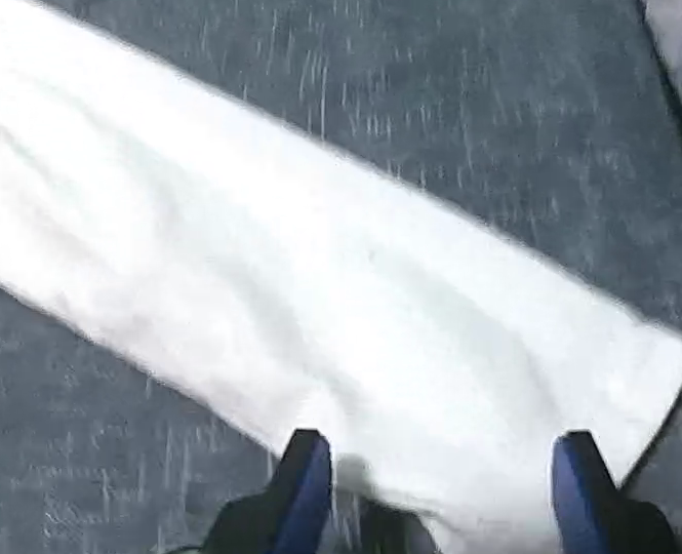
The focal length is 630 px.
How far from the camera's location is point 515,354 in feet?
0.571

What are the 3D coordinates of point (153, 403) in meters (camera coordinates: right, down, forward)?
(-0.057, 0.037, 0.180)

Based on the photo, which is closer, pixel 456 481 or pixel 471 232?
pixel 456 481

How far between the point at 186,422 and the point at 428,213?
10.0 cm

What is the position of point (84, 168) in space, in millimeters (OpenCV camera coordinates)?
(-97, -40, 221)

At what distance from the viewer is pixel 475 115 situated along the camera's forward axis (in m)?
0.233

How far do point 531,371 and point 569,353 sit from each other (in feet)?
0.045

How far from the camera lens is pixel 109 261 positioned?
0.649 ft

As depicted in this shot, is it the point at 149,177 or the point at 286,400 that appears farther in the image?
the point at 149,177

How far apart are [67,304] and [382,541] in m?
0.124

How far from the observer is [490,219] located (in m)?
0.204

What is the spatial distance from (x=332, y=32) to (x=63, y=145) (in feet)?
0.411

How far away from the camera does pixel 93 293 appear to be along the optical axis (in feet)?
0.635

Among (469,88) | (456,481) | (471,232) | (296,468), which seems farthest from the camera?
(469,88)

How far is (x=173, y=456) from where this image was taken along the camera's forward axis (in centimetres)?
17.1

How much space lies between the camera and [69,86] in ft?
0.827

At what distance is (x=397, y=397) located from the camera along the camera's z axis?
0.555 ft

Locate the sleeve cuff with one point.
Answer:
[548, 456]
